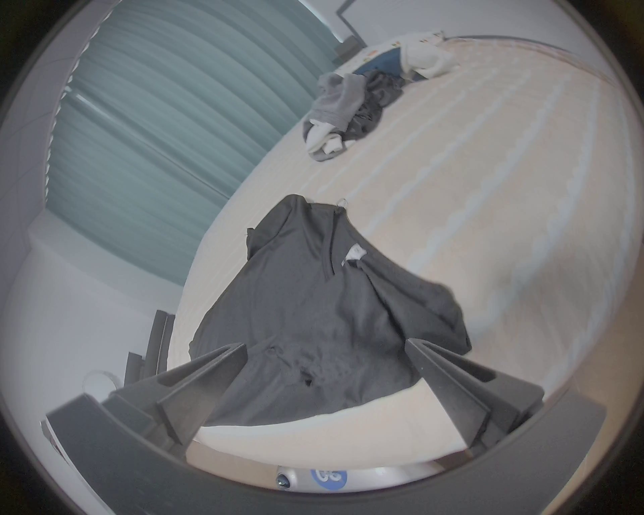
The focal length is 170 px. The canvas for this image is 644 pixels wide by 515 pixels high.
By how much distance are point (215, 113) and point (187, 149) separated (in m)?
0.38

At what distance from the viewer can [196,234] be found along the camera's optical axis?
65.67 inches

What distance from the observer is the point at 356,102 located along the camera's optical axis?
10.95 inches

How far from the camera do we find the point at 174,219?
1463 millimetres

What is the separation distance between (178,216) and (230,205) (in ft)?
3.28

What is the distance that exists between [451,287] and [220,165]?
174.0 centimetres

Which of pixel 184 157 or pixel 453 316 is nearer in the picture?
pixel 453 316

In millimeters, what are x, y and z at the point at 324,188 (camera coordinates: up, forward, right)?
(130, 318, 6)

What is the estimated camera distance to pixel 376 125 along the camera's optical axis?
1.006 ft

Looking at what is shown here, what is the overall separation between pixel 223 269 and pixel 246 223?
17.0cm

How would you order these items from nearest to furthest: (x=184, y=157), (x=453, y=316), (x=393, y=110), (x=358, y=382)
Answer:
(x=453, y=316), (x=358, y=382), (x=393, y=110), (x=184, y=157)

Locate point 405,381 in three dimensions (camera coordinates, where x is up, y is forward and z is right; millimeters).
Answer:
(-95, 108, 65)

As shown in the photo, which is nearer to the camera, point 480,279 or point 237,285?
point 480,279

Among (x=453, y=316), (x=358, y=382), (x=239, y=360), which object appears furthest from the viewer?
(x=358, y=382)

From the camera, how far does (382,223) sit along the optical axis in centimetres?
19.7

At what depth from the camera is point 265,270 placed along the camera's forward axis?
0.32m

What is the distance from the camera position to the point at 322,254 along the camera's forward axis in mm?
232

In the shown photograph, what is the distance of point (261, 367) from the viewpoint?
21.1 centimetres

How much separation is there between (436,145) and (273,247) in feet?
1.06

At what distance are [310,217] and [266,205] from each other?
0.27 m

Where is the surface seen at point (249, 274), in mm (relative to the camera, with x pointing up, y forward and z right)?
(-37, 358, -156)

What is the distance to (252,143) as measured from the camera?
124.5cm

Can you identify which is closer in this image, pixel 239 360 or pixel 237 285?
pixel 239 360
